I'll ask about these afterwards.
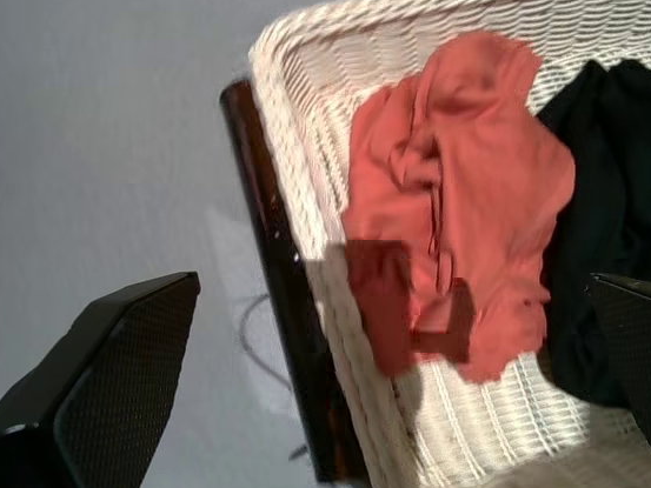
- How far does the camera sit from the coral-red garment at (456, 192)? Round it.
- roughly 9 inches
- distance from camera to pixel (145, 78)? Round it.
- roughly 29 inches
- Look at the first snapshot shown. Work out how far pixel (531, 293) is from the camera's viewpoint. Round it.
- roughly 11 inches
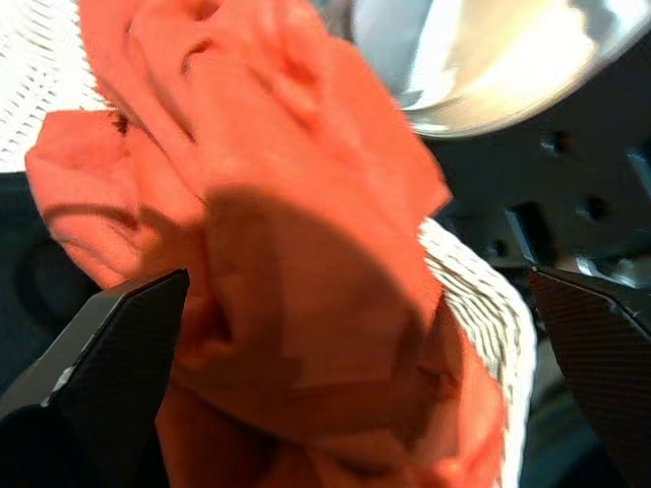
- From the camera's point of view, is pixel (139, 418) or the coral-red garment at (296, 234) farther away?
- the coral-red garment at (296, 234)
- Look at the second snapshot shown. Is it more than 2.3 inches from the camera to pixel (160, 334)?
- yes
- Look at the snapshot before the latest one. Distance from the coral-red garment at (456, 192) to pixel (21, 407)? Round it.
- roughly 8 inches
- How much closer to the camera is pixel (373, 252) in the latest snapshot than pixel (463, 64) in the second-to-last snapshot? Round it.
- 6 inches
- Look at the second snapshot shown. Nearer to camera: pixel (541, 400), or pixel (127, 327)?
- pixel (127, 327)
